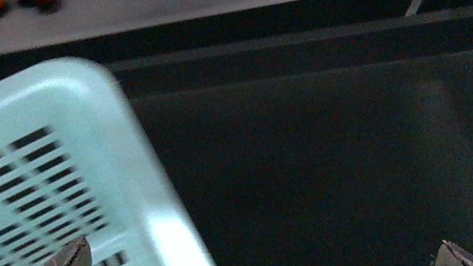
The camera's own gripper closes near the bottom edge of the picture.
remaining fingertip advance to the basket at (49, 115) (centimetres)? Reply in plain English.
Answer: The approach-axis offset between the TCP and the basket at (49, 115) is 14.9 centimetres.
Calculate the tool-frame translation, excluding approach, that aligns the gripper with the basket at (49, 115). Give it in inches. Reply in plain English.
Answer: The alignment correction needed for the basket at (49, 115) in the gripper's own frame is 4.4 inches left and 1.1 inches down.
